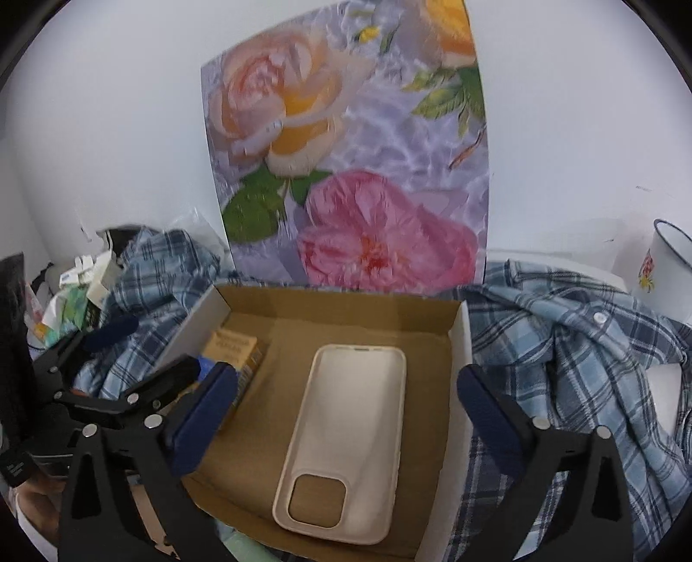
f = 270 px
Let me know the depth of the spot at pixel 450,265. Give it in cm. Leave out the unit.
22.4
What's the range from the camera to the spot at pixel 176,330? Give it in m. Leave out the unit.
0.272
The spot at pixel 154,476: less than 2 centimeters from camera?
no
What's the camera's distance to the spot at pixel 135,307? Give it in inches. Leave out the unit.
11.3
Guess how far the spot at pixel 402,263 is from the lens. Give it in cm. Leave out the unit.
24.1
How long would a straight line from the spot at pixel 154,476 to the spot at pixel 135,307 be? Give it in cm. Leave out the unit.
35.1
